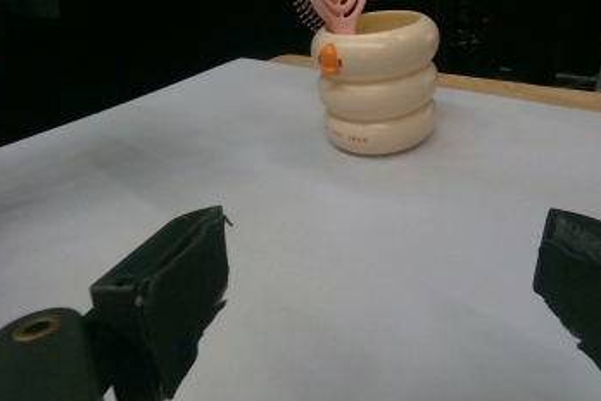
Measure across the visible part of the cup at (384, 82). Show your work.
Actual span: about 9.5 cm
Endpoints: (318, 82), (436, 82)
Apparent span = 436 - 318 = 118 px
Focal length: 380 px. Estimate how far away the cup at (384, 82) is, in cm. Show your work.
Distance = focal length * actual span / apparent span = 380 * 9.5 / 118 = 30.6 cm
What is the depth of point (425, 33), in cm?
28.1
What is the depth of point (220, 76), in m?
0.582
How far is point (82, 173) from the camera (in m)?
0.373
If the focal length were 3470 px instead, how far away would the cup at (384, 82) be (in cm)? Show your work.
Distance = focal length * actual span / apparent span = 3470 * 9.5 / 118 = 279.4 cm
